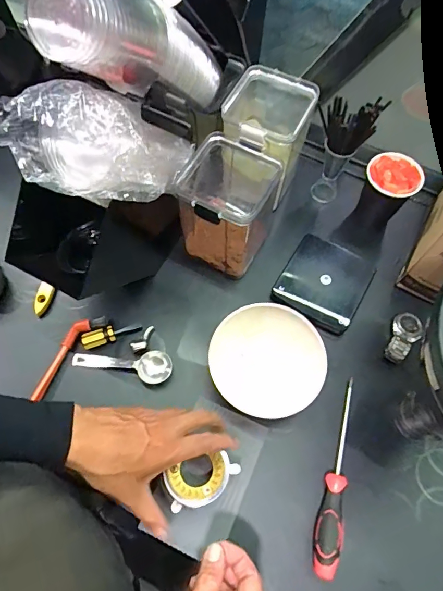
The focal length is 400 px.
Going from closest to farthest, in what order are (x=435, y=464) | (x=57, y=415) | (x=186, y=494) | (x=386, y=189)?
(x=57, y=415)
(x=186, y=494)
(x=435, y=464)
(x=386, y=189)

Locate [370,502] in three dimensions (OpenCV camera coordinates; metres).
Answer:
(0.182, 0.253, 0.492)

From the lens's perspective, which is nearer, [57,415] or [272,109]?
[57,415]

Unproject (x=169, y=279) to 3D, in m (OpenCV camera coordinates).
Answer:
(-0.078, -0.025, 0.601)

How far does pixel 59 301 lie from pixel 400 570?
1.808 feet

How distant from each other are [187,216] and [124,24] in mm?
264

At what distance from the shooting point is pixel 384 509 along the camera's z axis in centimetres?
48.8

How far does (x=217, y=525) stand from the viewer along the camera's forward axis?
46.4 cm

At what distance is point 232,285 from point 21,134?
33.0 centimetres

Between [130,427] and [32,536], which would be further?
[130,427]

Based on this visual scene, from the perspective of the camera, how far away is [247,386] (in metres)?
0.488

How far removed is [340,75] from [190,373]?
0.507m

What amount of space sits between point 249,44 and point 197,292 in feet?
1.132

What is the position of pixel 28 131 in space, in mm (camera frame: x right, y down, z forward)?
(-195, -166, 408)

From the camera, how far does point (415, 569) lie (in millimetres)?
465

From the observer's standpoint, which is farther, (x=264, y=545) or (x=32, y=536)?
(x=264, y=545)

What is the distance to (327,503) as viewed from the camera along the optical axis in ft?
1.525

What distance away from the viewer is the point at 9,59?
2.169 ft

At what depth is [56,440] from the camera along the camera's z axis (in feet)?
1.257

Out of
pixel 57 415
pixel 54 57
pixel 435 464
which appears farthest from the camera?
pixel 435 464

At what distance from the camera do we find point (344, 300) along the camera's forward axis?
573mm

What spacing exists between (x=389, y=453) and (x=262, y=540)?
0.190m

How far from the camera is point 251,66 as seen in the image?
55.9cm
